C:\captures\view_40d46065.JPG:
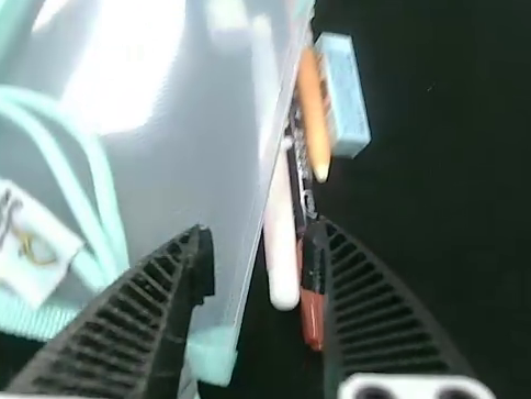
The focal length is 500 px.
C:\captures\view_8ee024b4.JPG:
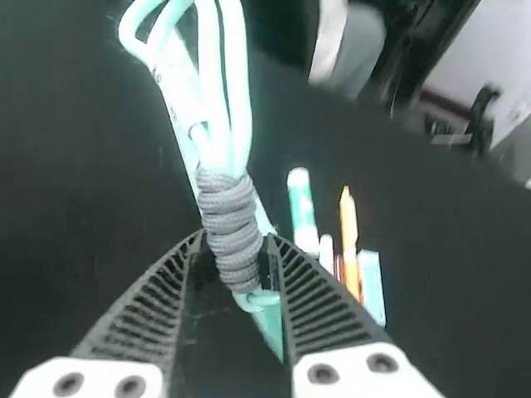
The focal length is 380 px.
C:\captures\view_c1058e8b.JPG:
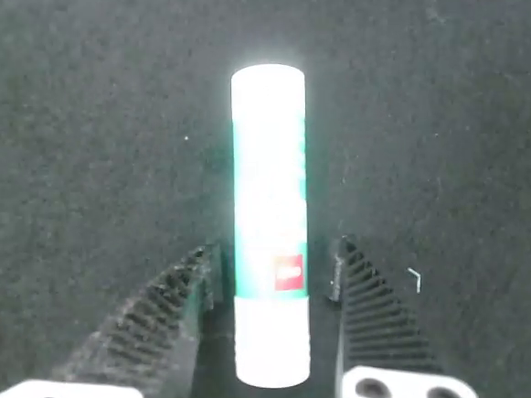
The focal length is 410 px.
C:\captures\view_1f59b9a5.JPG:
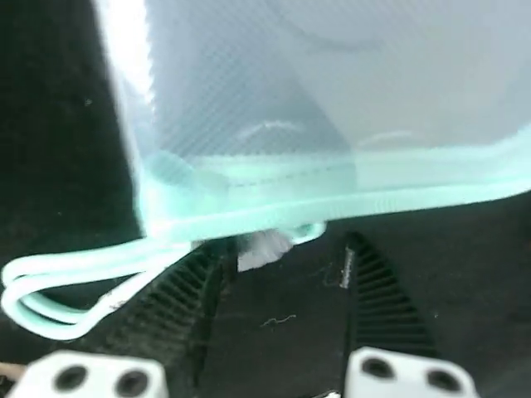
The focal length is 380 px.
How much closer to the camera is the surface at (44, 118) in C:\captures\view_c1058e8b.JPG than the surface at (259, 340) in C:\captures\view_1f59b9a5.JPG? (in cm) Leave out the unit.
8.2
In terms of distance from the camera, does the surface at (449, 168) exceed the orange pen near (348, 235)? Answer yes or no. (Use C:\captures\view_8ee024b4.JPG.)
Yes
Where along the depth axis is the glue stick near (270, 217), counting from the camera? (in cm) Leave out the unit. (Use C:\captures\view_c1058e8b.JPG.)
11.3
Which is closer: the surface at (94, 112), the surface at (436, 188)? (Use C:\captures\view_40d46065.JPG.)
surface at (94, 112)
